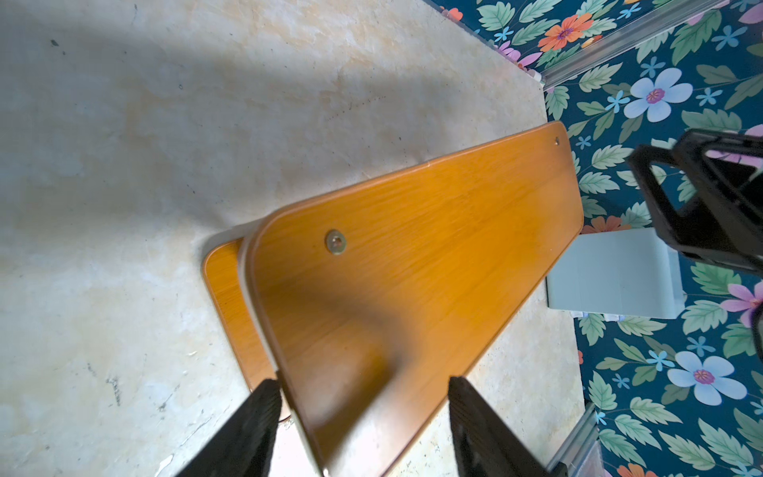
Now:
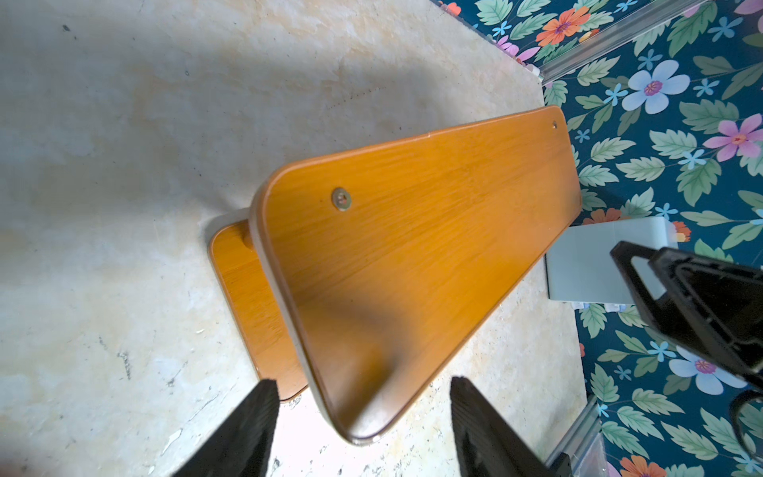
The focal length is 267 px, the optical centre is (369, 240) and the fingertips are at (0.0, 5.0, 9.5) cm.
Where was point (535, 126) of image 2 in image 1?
[538, 145]
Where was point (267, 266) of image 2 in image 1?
[255, 321]
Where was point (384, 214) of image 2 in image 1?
[380, 252]
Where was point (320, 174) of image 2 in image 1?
[313, 217]
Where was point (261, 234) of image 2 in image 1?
[249, 287]
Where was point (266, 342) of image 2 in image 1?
[261, 363]
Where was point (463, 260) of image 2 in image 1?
[463, 291]
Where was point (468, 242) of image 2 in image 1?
[468, 272]
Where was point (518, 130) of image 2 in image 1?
[520, 151]
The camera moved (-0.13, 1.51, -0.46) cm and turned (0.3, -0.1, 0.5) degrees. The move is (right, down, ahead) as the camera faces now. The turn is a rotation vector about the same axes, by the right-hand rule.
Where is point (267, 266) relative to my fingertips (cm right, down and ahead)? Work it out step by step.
Match in image 1: (255, 321)
Lens distortion: small
Without the rotation = (255, 321) rotated by (-0.3, 0.1, -0.5) degrees = (256, 323)
Shift in y = 323 − 266 = 57 px
Pixels from centre = 323 − 240 = 83 px
Depth = (focal length × move down − pixels from centre × move ahead) / shift = (267 × 1.51 − 83 × (-0.46)) / 57 = (403.17 − (-38.18)) / 57 = 441.35 / 57 = 7.7 cm
Right of the camera = (x − centre x) × depth / focal length = (267 − 369) × 7.7 / 267 = -2.9 cm
Down from the camera = (y − centre y) × depth / focal length = (266 − 240) × 7.7 / 267 = 0.7 cm
Offset = (right, down, depth) − fingertips = (-2.9, 0.7, 7.7) − (0.0, 5.0, 9.5) = (-2.9, -4.3, -1.8) cm
Between the fingers? no
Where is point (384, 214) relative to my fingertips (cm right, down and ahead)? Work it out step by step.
Match in image 1: (380, 252)
Lens distortion: small
Without the rotation = (380, 252) rotated by (-0.3, 0.1, -0.5) degrees = (381, 253)
Shift in y = 253 − 214 = 39 px
Pixels from centre = 253 − 240 = 13 px
Depth = (focal length × move down − pixels from centre × move ahead) / shift = (267 × 1.51 − 13 × (-0.46)) / 39 = (403.17 − (-5.98)) / 39 = 409.15 / 39 = 10.5 cm
Right of the camera = (x − centre x) × depth / focal length = (384 − 369) × 10.5 / 267 = 0.6 cm
Down from the camera = (y − centre y) × depth / focal length = (214 − 240) × 10.5 / 267 = -1.0 cm
Offset = (right, down, depth) − fingertips = (0.6, -1.0, 10.5) − (0.0, 5.0, 9.5) = (0.6, -6.0, 1.0) cm
Between the fingers? no
